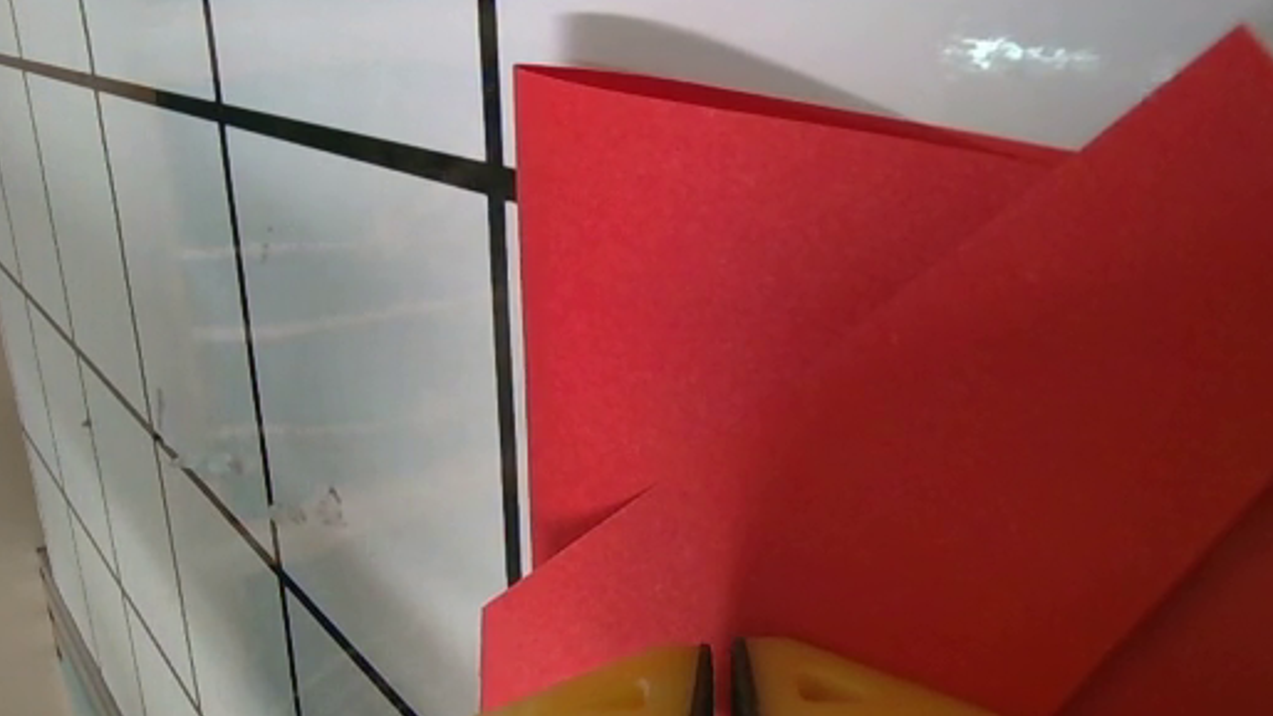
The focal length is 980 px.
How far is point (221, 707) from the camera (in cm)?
29.2
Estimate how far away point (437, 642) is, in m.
0.158
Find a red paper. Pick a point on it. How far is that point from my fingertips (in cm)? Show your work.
Where the fingertips would meet: at (726, 691), depth ≈ 9.3 cm
Red paper: at (962, 506), depth ≈ 7.4 cm
Ahead = object depth − fingertip depth = 7.4 − 9.3 = -1.9 cm
Right of the fingertips ≈ 1.7 cm
Down from the fingertips ≈ -2.1 cm
Distance = √(ahead² + right² + down²) = √((-1.9)² + 1.7² + (-2.1)²) = 3.3 cm
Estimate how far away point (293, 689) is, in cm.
22.8
